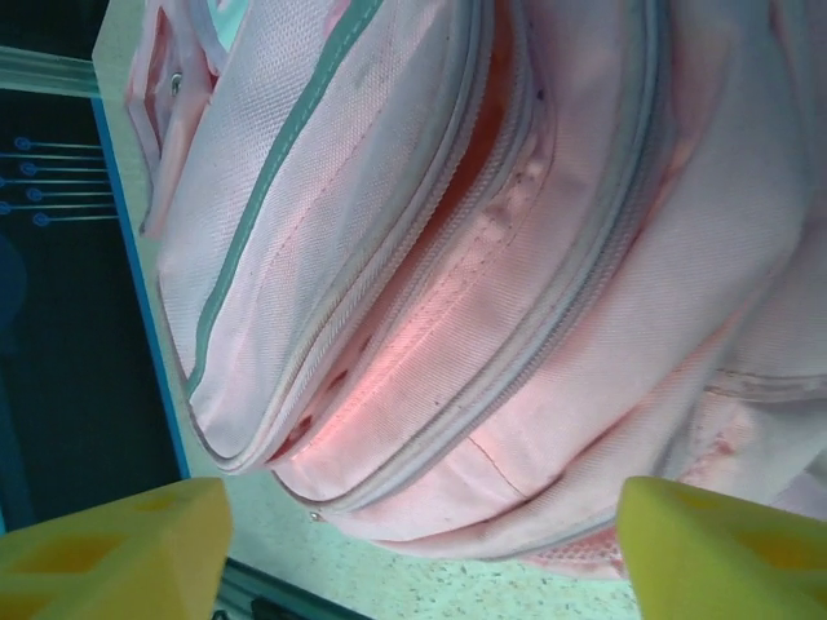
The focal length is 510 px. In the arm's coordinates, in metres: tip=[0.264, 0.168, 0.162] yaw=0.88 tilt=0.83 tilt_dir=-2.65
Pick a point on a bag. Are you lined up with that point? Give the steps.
Bag: pixel (492, 258)
Going straight down, the gripper lands at: (586, 414)
Offset right in the image ~ -0.021 m
Offset up in the image ~ 0.041 m
Image right, in the arm's axes = (cos(yaw), sin(yaw)) = (cos(0.88), sin(0.88)) = (0.637, 0.771)
Image up, in the arm's axes = (-sin(yaw), cos(yaw)) = (-0.771, 0.637)
Move = offset right * image right + offset up * image up = -0.021 * (0.637, 0.771) + 0.041 * (-0.771, 0.637) = (-0.045, 0.010) m
Goal = tip + move = (0.264, 0.168) + (-0.045, 0.010) = (0.219, 0.178) m
Length of the move = sqrt((-0.045)**2 + 0.010**2) = 0.046 m
Lined up (within 0.02 m)? 0.046 >= 0.02, so no
